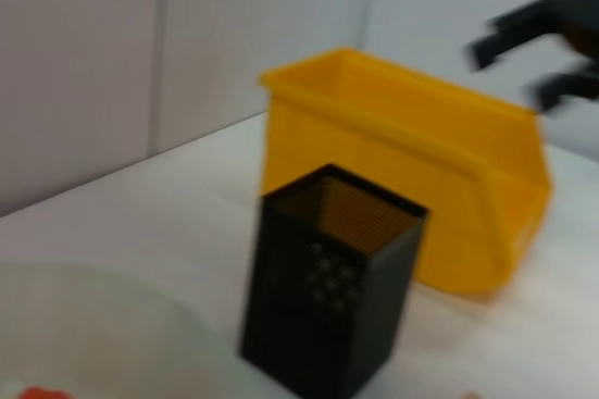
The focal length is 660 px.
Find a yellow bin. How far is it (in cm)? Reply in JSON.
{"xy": [460, 151], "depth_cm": 44.6}
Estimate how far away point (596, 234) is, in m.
0.643
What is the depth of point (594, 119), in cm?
83.4
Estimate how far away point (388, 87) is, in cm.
60.4
